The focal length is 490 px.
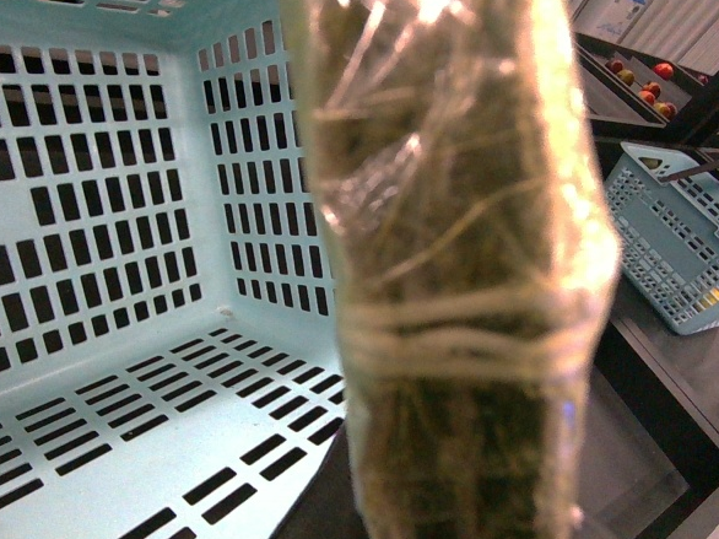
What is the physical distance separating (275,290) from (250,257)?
0.070 metres

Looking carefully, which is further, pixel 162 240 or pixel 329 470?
pixel 162 240

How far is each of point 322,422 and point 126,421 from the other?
106 mm

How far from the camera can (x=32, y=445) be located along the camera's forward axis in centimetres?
24.8

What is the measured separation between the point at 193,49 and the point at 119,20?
0.140ft

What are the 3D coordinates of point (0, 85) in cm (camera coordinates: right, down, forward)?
(-18.6, -9.5, 25.0)

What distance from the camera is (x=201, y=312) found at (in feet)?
1.151

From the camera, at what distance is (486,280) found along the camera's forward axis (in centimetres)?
6.2

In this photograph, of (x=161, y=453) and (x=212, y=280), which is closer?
(x=161, y=453)

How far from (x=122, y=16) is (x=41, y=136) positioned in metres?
0.080

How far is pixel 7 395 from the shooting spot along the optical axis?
27.4 cm

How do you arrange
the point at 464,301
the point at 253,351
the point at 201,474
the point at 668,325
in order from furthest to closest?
the point at 668,325, the point at 253,351, the point at 201,474, the point at 464,301

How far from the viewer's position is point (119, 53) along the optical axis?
28.2 cm

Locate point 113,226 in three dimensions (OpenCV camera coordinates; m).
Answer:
(-0.152, -0.027, 0.300)

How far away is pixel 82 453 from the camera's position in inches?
9.51

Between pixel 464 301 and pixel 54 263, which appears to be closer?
pixel 464 301

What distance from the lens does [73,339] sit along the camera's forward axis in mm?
296

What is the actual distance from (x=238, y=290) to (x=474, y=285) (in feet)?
1.013

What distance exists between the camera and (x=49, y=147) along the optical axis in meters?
0.274

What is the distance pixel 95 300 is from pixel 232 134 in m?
0.149

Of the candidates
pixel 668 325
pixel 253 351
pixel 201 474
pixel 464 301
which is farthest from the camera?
pixel 668 325

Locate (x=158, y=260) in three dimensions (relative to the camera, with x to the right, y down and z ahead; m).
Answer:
(-0.134, -0.006, 0.326)

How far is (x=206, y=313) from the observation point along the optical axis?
353 millimetres
